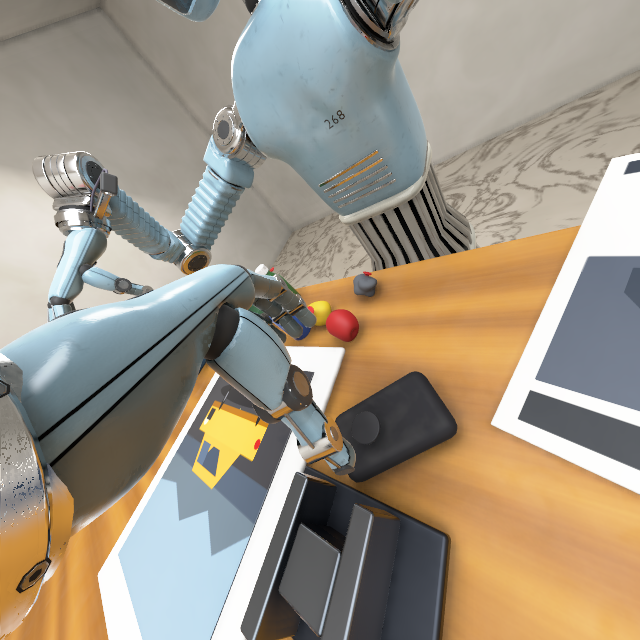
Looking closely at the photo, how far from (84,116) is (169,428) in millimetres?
2968

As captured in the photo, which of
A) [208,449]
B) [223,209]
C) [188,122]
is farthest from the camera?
[188,122]

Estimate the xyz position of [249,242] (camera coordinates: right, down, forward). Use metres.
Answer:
(-0.815, -0.896, 2.854)

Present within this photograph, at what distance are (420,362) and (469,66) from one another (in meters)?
2.23

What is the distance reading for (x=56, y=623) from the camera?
0.45m

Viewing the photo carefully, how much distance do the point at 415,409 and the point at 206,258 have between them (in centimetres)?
64.4

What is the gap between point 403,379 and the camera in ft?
0.95

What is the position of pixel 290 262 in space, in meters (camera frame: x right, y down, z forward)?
(-0.332, -0.647, 2.777)

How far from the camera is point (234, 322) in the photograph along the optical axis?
10.4cm

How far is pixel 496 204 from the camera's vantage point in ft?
4.66

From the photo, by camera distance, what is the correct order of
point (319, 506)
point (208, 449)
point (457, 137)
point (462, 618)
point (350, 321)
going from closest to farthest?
point (462, 618) < point (319, 506) < point (350, 321) < point (208, 449) < point (457, 137)

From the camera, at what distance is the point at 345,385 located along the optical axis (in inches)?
14.45

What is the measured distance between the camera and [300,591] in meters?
0.20

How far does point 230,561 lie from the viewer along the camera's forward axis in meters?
0.30

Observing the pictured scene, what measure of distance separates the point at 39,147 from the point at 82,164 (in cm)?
227.3

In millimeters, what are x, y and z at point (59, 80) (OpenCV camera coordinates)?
(-1887, -1735, 1787)

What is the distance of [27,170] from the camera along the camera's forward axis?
164.9 centimetres

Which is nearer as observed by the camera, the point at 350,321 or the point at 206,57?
the point at 350,321

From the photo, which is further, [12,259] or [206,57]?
[206,57]

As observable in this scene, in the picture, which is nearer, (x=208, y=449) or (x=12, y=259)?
(x=208, y=449)

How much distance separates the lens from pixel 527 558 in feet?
0.59

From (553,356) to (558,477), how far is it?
10.4cm

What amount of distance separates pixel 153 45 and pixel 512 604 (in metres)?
3.51
